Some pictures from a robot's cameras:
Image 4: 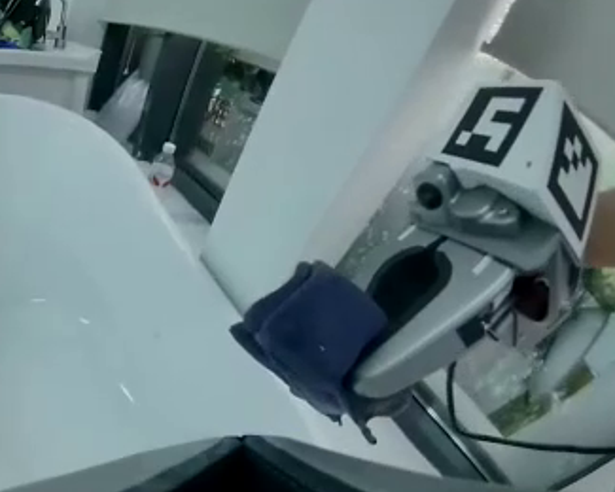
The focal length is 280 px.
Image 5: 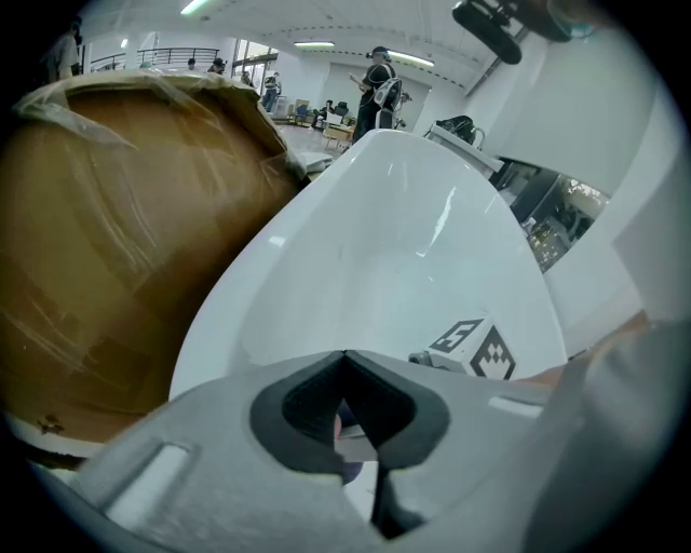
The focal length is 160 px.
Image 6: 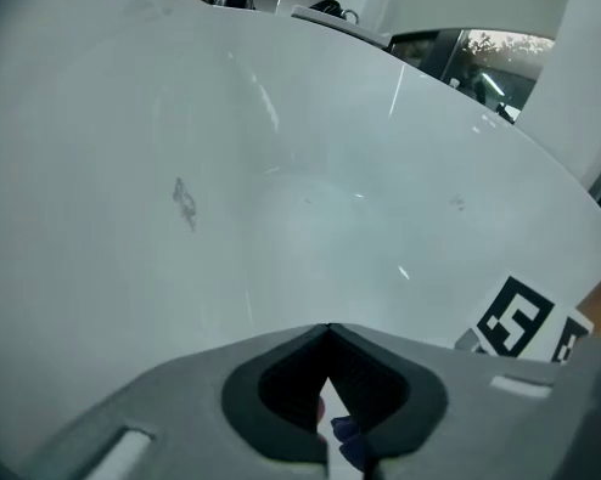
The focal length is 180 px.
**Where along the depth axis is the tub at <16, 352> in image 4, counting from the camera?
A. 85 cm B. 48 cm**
B.

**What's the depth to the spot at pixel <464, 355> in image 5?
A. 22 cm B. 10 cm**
B.

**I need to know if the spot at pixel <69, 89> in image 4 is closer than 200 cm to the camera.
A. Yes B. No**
A.

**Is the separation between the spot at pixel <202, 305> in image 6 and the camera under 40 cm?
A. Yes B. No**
A.

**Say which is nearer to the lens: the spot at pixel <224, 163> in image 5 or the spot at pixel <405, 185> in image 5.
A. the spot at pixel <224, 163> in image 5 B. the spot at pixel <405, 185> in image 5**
A.

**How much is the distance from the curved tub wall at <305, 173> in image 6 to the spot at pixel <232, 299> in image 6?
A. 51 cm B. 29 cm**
A.

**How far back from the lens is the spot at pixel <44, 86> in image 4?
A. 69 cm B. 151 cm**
A.

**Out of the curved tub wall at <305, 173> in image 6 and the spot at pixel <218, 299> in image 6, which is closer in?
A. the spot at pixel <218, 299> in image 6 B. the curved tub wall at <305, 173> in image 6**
A.

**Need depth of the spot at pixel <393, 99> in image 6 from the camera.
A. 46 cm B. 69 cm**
A.

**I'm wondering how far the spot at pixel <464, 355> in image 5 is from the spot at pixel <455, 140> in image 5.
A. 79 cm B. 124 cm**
B.

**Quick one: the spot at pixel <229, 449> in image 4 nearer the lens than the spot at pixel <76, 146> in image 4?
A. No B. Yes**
B.

